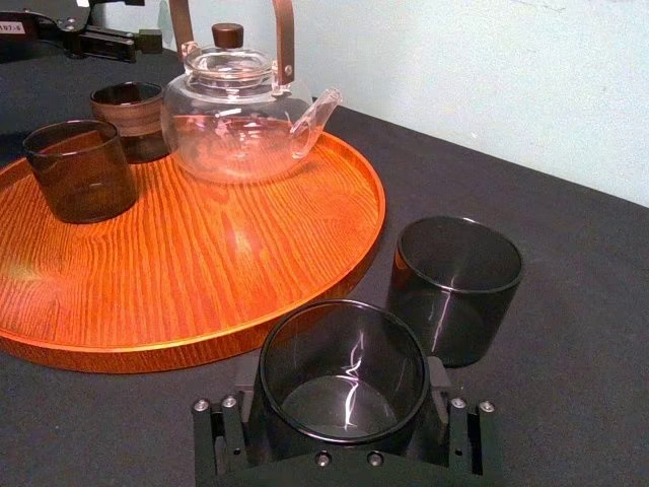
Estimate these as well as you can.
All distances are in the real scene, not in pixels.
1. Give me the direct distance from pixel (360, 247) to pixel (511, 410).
14.5 centimetres
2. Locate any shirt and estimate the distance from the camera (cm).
not in this picture
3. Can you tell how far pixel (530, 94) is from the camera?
39.4 centimetres
